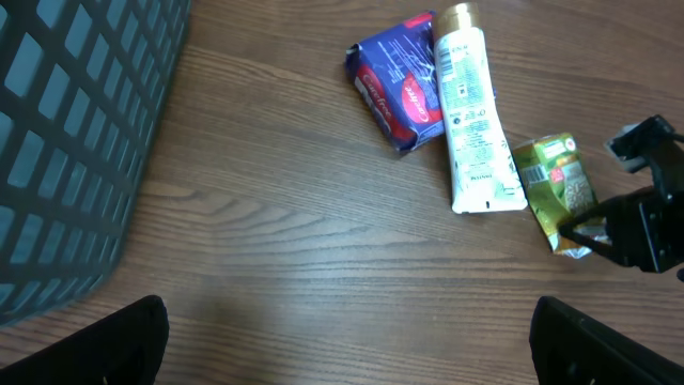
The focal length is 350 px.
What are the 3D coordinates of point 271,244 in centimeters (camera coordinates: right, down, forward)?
(-7.3, 5.2, 35.3)

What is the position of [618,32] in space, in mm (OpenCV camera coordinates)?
(408, -239, 510)

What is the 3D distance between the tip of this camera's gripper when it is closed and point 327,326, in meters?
0.27

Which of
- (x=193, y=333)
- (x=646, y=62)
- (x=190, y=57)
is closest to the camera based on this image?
(x=193, y=333)

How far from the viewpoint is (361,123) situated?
40.3 centimetres

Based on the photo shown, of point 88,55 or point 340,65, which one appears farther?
point 340,65

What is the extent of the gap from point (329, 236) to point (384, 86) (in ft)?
0.54

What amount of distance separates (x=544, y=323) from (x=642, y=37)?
2.117 ft

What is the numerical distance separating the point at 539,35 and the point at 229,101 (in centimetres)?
43.0

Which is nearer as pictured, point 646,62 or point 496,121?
point 496,121

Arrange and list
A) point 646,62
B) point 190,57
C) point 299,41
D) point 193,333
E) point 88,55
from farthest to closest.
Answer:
point 646,62
point 299,41
point 190,57
point 193,333
point 88,55

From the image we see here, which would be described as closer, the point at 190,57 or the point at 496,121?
the point at 496,121

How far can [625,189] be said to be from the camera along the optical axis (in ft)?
1.46

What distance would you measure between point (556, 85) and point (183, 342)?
1.779 ft

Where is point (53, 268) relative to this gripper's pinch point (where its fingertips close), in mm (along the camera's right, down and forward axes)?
(-180, 14, 119)

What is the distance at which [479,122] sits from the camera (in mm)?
341

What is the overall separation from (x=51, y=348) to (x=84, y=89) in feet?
0.63

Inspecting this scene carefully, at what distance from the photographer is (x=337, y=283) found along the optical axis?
356 millimetres

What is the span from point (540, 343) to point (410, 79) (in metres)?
0.31

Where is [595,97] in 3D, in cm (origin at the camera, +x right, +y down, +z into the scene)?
(34.7, -13.1, 47.3)

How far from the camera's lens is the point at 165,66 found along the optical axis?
0.32 metres

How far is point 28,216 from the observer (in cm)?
18.0

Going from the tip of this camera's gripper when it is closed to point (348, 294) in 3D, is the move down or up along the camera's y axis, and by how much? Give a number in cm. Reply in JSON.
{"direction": "down", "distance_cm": 7.0}

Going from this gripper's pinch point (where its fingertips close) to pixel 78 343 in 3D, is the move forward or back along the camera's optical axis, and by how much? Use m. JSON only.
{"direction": "back", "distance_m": 0.028}

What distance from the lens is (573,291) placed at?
0.40 metres

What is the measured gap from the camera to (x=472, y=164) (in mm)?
357

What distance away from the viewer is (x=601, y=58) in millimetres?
492
